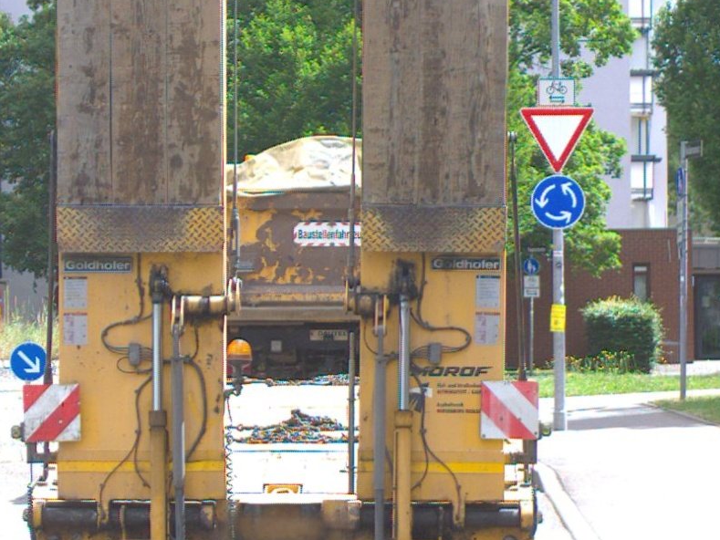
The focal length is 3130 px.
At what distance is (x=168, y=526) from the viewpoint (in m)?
15.1

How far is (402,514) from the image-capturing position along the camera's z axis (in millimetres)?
15207

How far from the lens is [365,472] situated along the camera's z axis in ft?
52.7

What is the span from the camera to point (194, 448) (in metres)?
15.1

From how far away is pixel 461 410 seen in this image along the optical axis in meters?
15.2

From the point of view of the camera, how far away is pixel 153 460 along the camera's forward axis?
15.2 m

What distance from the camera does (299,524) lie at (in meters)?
15.4

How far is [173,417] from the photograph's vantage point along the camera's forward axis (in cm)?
1501
